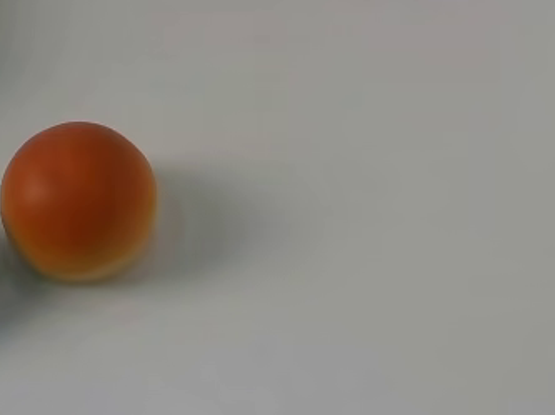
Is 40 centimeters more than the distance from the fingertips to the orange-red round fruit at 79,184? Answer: yes
